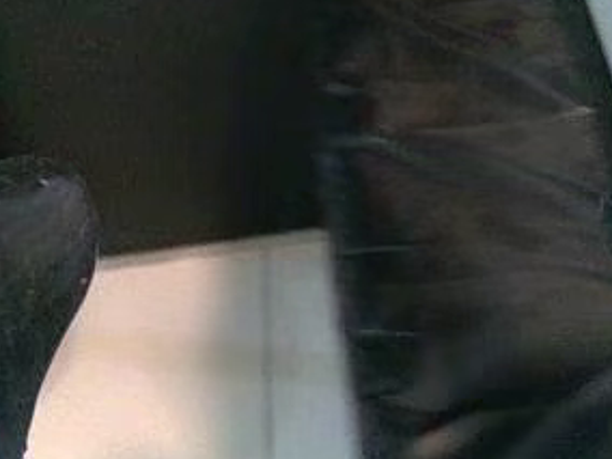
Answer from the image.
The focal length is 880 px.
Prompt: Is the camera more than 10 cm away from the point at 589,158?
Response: Yes

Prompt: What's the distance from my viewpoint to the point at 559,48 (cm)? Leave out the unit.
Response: 36.4

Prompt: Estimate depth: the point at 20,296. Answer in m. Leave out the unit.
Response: 0.083

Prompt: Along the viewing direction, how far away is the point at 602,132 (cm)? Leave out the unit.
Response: 32.3

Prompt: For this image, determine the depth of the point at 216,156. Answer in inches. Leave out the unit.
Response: 35.6

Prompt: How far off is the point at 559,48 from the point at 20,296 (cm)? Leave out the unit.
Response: 32.4

